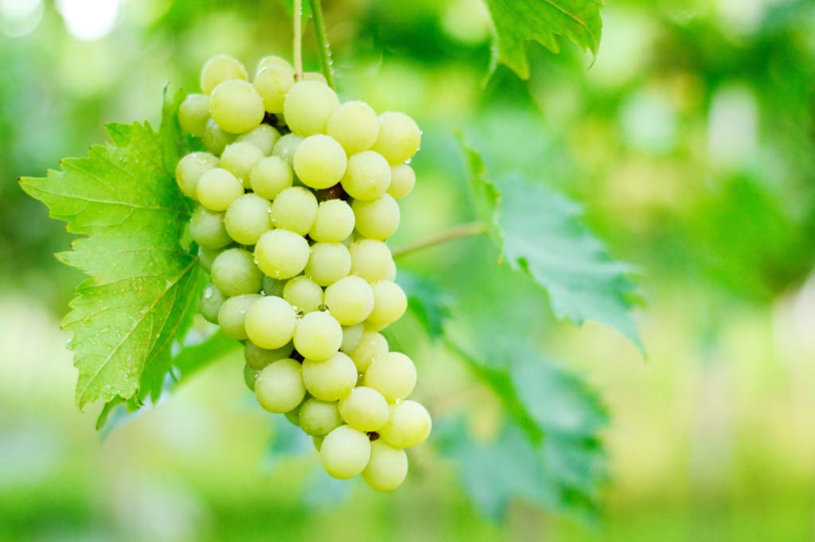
I'm about to grab the green grape located at <282, 253>. How wide is it?
1.7 centimetres
How far apart are the green grape located at <282, 253> and the grape leaf located at <126, 256> in real space, point to point?
6.3 centimetres
Can you estimate how wide the unripe grape located at <407, 425> actually is?
1.7 centimetres
The grape bunch located at <306, 255>: how long?
14.8 centimetres
Estimate the camera's range to the grape leaf located at <126, 256>.
41.0 centimetres
